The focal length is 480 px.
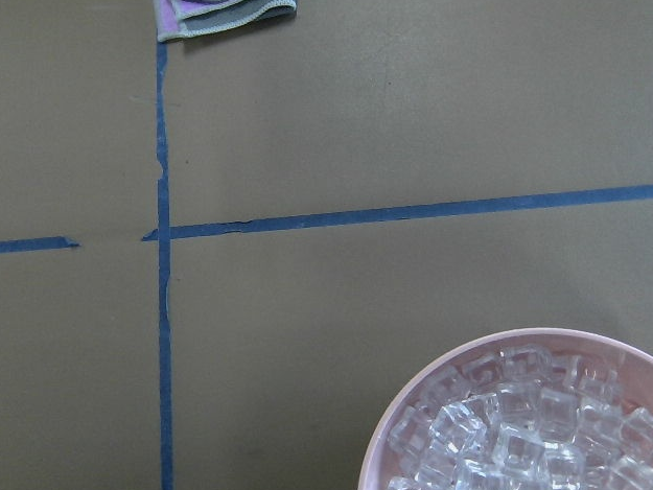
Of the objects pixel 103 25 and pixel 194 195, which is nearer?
pixel 194 195

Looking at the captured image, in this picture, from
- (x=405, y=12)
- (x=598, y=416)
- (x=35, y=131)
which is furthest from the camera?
(x=35, y=131)

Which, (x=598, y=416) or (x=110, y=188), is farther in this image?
(x=110, y=188)

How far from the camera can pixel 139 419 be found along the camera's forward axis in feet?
1.24

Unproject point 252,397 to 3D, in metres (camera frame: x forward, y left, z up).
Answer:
(0.370, 0.057, -0.117)

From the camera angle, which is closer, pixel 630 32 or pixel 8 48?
pixel 630 32

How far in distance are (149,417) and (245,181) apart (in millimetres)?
200

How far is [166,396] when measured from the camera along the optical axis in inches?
14.89

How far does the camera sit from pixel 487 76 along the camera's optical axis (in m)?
0.38

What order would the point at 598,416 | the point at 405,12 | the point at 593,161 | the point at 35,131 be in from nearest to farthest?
the point at 598,416
the point at 593,161
the point at 405,12
the point at 35,131

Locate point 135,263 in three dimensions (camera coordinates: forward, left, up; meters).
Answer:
(0.394, 0.156, -0.015)

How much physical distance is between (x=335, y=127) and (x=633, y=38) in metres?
0.23

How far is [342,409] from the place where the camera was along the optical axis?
0.36 m

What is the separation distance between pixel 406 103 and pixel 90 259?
0.941ft

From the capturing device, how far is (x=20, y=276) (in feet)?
1.33

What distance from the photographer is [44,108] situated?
42.1 centimetres

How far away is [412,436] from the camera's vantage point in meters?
0.30

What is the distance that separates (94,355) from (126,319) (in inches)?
1.55

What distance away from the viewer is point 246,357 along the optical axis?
37.4cm

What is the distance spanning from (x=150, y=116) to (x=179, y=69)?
0.153ft

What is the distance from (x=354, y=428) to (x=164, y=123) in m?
0.29

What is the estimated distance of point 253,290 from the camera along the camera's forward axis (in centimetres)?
37.9

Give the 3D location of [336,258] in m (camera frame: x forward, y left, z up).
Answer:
(0.373, -0.008, -0.010)
